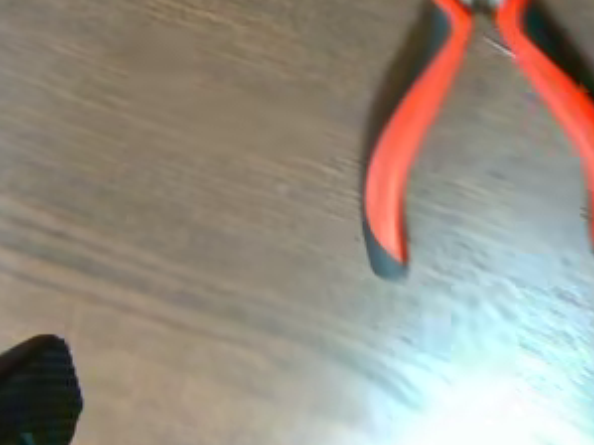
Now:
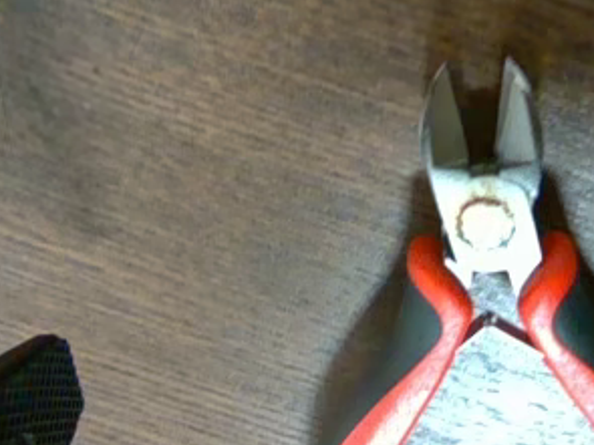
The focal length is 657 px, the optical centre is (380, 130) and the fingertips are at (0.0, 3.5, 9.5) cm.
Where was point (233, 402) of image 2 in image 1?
[311, 125]
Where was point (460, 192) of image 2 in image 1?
out of view
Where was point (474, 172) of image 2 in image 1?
out of view
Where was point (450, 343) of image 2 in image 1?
[458, 39]
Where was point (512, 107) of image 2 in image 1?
out of view
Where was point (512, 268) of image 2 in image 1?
out of view
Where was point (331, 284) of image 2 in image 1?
[380, 27]
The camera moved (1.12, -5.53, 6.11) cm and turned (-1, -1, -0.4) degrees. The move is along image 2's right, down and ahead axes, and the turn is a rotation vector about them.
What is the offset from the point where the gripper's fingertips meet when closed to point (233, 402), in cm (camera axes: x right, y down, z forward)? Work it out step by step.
In image 1: (311, 125)
Lens distortion: small
Without the rotation = (311, 125) rotated by (1, 1, 0.4) degrees = (323, 113)
Shift in y = 113 - 402 = -289 px
Pixels from centre = 113 - 130 = -17 px
Depth = (focal length * move down - pixels from centre * move ahead) / shift = (657 * (-5.53) - (-17) * 6.11) / (-289) = (-3633.21 - (-103.87)) / (-289) = -3529.34 / (-289) = 12.2 cm
Right of the camera = (x - centre x) * depth / focal length = (233 - 380) * 12.2 / 657 = -2.7 cm
Down from the camera = (y - centre y) * depth / focal length = (402 - 130) * 12.2 / 657 = 5.1 cm
From the fingertips = (right, down, depth) - fingertips = (-2.7, 5.1, 12.2) - (0.0, 3.5, 9.5) = (-2.7, 1.6, 2.7) cm
Between the fingers? no
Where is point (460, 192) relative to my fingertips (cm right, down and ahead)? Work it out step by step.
In image 1: out of view, so can't triangulate
Estimated depth ~ 9.1 cm
Right of the camera = (x - centre x) * depth / focal length = (460 - 380) * 9.1 / 657 = 1.1 cm
Down from the camera = (y - centre y) * depth / focal length = (192 - 130) * 9.1 / 657 = 0.9 cm
From the fingertips = (right, down, depth) - fingertips = (1.1, 0.9, 9.1) - (0.0, 3.5, 9.5) = (1.1, -2.6, -0.4) cm
Between the fingers? no
